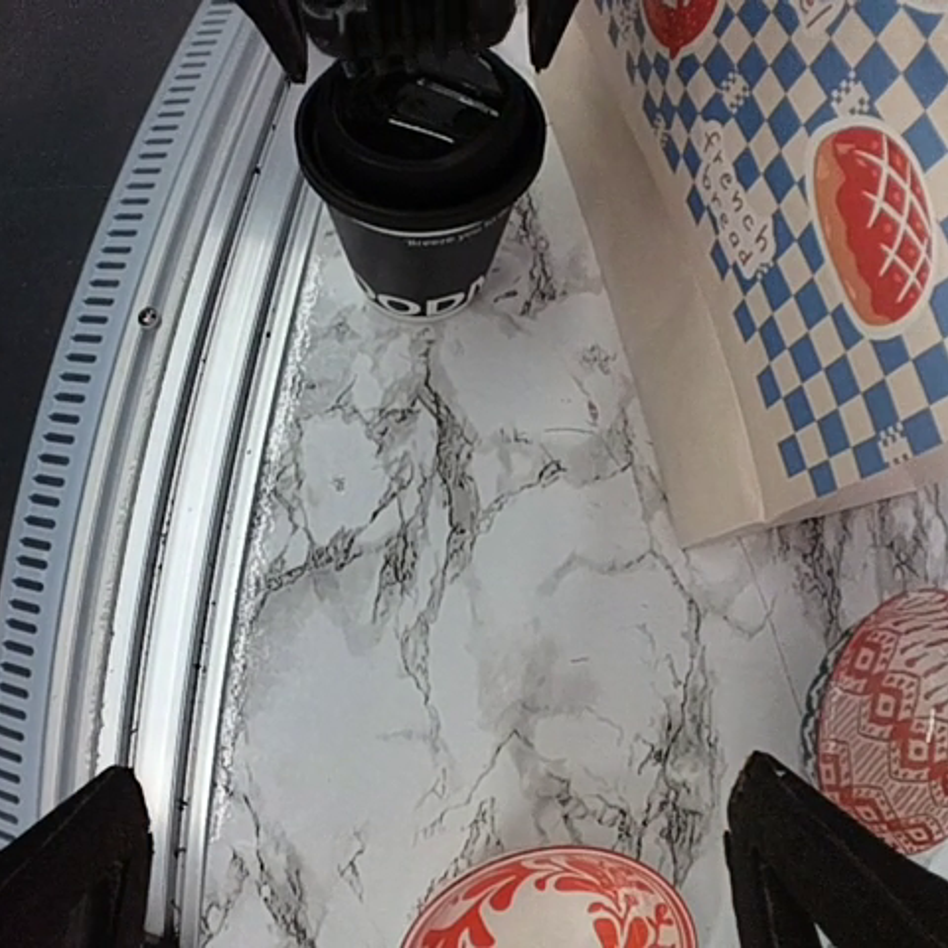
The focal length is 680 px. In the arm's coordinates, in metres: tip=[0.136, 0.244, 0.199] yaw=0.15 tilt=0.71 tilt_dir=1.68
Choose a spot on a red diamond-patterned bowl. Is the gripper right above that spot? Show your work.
Red diamond-patterned bowl: pixel (917, 702)
Spot straight below the gripper: (424, 706)
Error right in the picture: about 0.242 m
Error up in the picture: about -0.021 m
Picture right, in the arm's axes = (cos(yaw), sin(yaw)) = (cos(0.15), sin(0.15)) = (0.989, 0.149)
Picture up, in the arm's axes = (-sin(yaw), cos(yaw)) = (-0.149, 0.989)
Move = error right * picture right + error up * picture up = 0.242 * (0.989, 0.149) + (-0.021) * (-0.149, 0.989) = (0.242, 0.015) m
New position = tip + move = (0.136, 0.244) + (0.242, 0.015) = (0.378, 0.259) m
Length of the move = sqrt(0.242^2 + 0.015^2) = 0.242 m
Lined up (within 0.02 m)? 0.242 >= 0.02, so no
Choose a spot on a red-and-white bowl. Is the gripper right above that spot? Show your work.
Red-and-white bowl: pixel (565, 897)
Spot straight below the gripper: (424, 706)
Error right in the picture: about 0.058 m
Error up in the picture: about -0.086 m
Picture right, in the arm's axes = (cos(yaw), sin(yaw)) = (cos(0.15), sin(0.15)) = (0.989, 0.149)
Picture up, in the arm's axes = (-sin(yaw), cos(yaw)) = (-0.149, 0.989)
Move = error right * picture right + error up * picture up = 0.058 * (0.989, 0.149) + (-0.086) * (-0.149, 0.989) = (0.070, -0.076) m
New position = tip + move = (0.136, 0.244) + (0.070, -0.076) = (0.206, 0.168) m
Length of the move = sqrt(0.070^2 + (-0.076)^2) = 0.103 m
Lined up (within 0.02 m)? 0.103 >= 0.02, so no
